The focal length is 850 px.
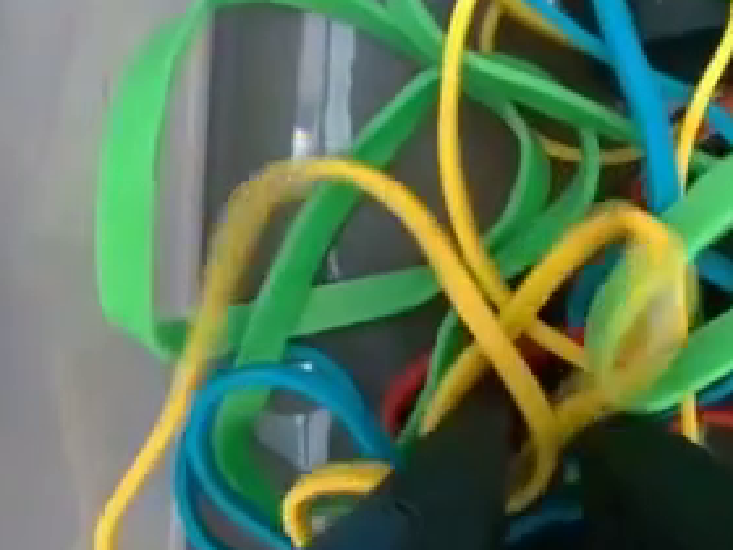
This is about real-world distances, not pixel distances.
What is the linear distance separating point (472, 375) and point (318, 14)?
0.183 ft

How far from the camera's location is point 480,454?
84 millimetres

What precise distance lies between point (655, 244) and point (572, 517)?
34mm

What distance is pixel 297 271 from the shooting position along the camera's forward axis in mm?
119

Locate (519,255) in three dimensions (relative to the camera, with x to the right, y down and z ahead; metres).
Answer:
(0.020, -0.003, 0.108)

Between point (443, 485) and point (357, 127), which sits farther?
point (357, 127)

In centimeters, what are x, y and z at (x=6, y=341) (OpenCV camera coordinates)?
(-5.5, 1.0, 13.6)

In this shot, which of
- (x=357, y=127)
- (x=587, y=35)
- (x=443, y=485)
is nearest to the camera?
(x=443, y=485)

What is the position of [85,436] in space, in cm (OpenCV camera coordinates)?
(-4.3, 2.5, 13.7)

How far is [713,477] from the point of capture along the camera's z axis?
0.077 metres

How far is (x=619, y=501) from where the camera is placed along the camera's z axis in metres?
0.082

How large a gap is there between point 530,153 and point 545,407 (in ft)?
0.111

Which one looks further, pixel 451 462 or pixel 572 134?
pixel 572 134

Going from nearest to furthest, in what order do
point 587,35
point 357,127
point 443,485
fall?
point 443,485, point 587,35, point 357,127

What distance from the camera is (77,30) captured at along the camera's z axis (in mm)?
127

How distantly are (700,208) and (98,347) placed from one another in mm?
92

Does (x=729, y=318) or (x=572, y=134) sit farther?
(x=572, y=134)

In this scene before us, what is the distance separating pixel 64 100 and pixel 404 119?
5.2 cm

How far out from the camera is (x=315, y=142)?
12.3 centimetres

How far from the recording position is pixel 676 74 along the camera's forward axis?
9.7 cm

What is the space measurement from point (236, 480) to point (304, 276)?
31 millimetres

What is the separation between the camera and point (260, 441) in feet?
0.425

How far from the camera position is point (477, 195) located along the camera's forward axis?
11.7 centimetres
